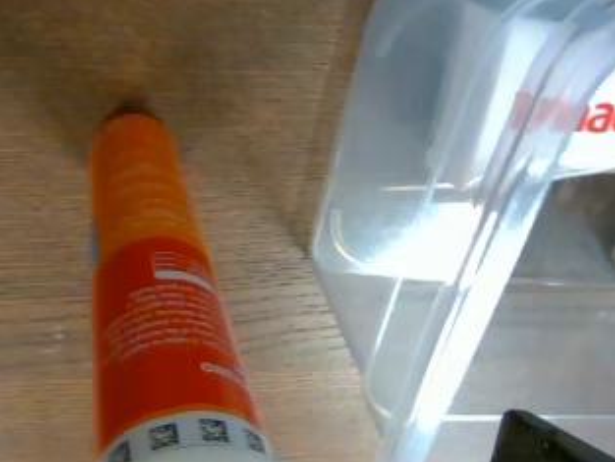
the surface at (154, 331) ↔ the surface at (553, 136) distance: 3 inches
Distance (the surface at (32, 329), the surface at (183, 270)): 5 inches
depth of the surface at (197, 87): 8 inches
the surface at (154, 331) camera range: 4 inches
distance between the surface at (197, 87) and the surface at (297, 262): 3 inches
